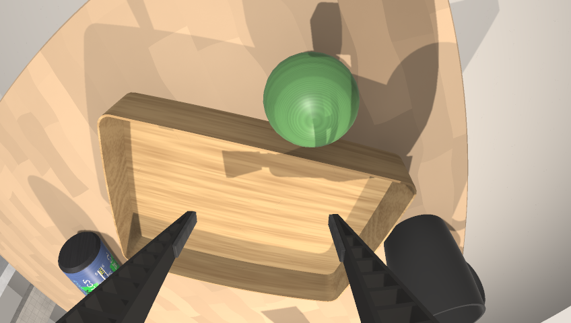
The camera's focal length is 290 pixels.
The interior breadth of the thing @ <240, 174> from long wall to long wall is 17.2 cm.
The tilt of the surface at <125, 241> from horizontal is 90 degrees.
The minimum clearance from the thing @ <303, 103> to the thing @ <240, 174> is 0.7 cm.
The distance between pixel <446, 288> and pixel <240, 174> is 19.2 cm.
